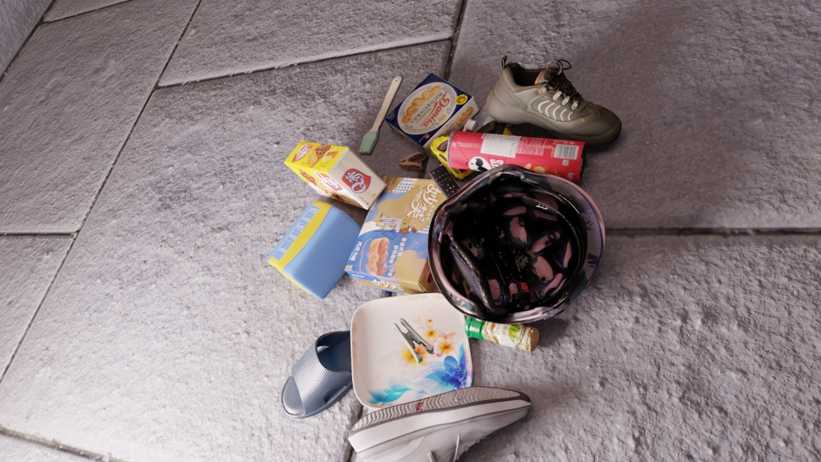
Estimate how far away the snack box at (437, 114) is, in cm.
120.4
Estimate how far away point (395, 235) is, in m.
1.022
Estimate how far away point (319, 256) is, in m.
1.088
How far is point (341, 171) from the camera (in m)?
1.107
